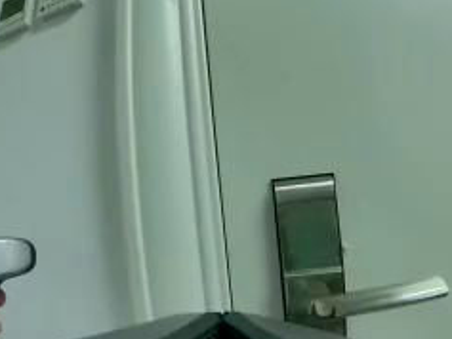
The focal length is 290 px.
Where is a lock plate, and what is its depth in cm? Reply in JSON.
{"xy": [306, 240], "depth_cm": 30.3}
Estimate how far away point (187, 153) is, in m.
0.335
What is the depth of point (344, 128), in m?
0.309
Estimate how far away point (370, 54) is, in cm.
30.7
